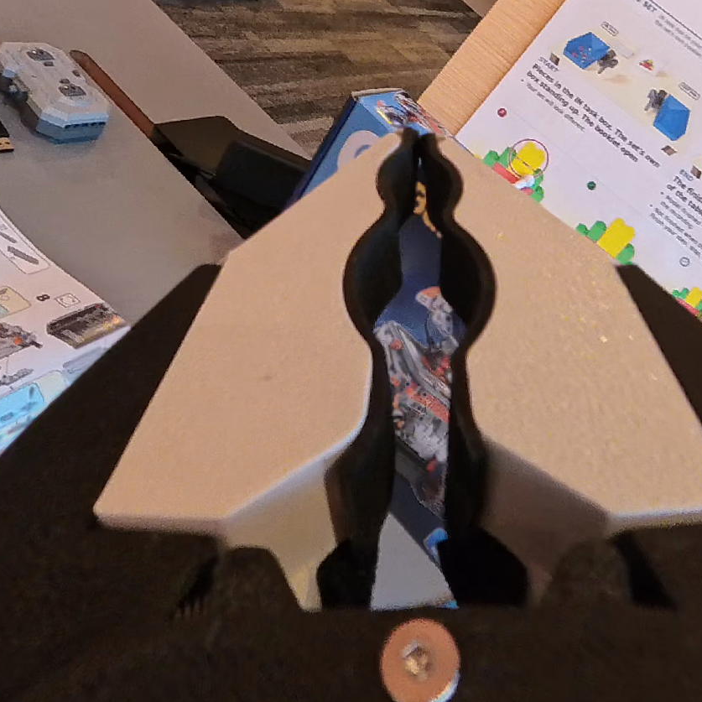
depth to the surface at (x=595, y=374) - 8cm.
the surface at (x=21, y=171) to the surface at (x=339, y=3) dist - 313cm.
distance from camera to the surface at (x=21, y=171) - 54cm.
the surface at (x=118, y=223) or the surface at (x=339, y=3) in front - The surface at (x=118, y=223).
